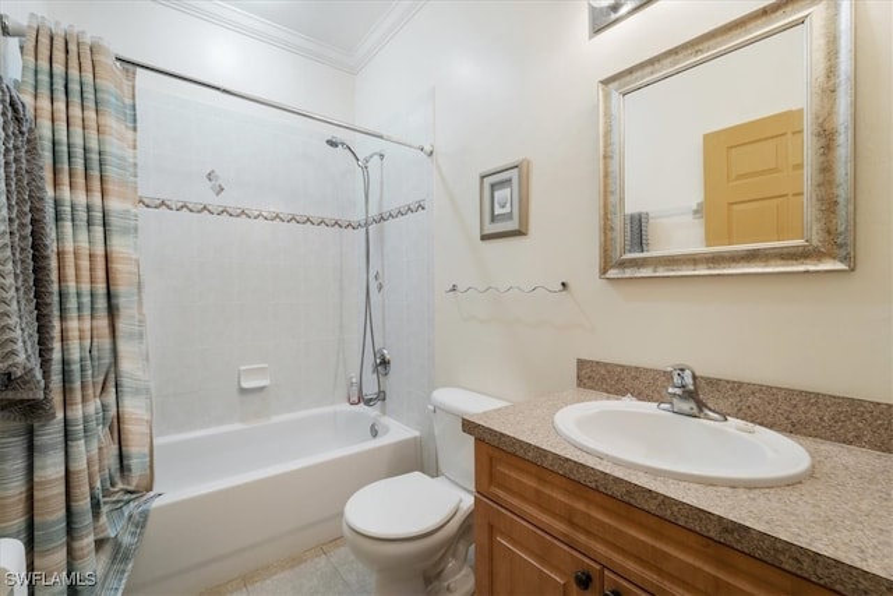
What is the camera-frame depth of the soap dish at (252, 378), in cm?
227.9
